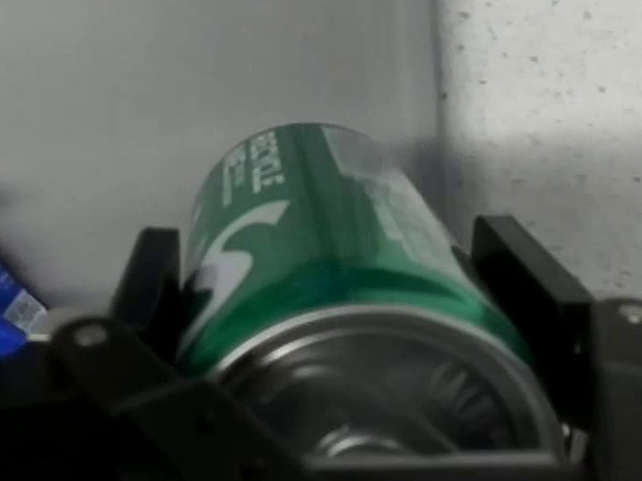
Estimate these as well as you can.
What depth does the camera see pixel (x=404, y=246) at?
About 14.3 centimetres
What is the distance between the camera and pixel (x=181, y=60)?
About 29.4 centimetres
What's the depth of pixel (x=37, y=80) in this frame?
About 29.4 centimetres
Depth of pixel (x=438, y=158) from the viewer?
About 30.5 centimetres
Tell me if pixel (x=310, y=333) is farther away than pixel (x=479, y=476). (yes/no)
Yes
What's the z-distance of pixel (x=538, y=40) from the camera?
About 30.0 centimetres
